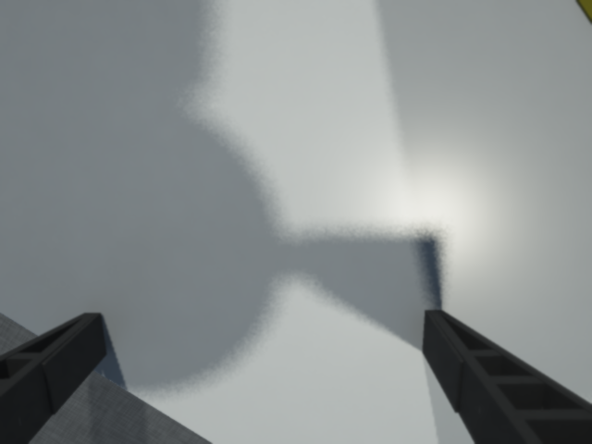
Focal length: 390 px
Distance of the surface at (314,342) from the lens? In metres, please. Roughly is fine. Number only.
0.10
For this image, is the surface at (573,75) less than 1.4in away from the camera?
no
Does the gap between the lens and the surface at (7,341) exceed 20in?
yes
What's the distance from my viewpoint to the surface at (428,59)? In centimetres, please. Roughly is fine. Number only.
8
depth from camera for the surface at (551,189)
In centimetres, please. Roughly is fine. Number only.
9
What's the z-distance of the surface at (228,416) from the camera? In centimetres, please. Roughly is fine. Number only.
10
